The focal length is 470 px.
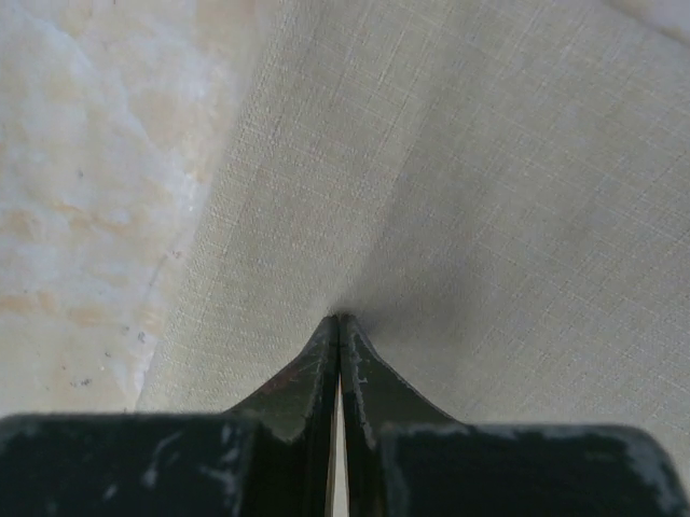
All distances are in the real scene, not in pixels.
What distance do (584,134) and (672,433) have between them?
9.2cm

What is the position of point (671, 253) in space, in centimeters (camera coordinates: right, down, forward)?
(8.6, -0.1, 12.1)

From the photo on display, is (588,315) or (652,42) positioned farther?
(588,315)

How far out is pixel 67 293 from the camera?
0.177m

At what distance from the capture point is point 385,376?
0.095 m

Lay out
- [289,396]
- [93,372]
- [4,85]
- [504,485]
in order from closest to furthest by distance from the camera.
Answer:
[504,485], [289,396], [4,85], [93,372]

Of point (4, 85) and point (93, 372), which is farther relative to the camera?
point (93, 372)

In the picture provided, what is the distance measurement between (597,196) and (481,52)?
0.048m

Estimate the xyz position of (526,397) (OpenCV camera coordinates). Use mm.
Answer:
(56, 43, 142)

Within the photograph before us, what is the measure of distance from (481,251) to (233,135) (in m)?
0.081

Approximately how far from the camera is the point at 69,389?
193mm

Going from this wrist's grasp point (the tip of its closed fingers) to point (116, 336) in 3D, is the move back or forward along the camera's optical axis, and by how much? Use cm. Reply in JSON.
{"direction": "forward", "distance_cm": 2.9}

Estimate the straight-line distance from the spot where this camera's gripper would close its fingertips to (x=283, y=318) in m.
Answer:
0.021

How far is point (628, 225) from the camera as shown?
12.1 cm

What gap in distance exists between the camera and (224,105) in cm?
14.0

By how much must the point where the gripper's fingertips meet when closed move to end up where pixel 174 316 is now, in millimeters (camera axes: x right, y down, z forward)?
(-60, -1, 19)

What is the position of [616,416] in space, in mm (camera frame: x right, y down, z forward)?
(81, 47, 137)

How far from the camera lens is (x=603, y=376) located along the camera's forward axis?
0.440 ft

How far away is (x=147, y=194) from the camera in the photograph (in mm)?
156

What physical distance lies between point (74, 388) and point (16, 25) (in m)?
0.135

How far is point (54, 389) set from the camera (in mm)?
195

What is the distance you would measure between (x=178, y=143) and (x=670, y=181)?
14.0 cm

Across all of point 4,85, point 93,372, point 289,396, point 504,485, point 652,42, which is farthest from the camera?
point 93,372

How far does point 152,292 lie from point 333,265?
0.069 meters

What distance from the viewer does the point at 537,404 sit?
0.141 m

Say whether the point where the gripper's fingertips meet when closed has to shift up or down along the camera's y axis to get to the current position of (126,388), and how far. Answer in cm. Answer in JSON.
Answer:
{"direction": "down", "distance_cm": 3.0}

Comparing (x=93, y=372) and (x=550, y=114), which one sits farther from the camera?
(x=93, y=372)
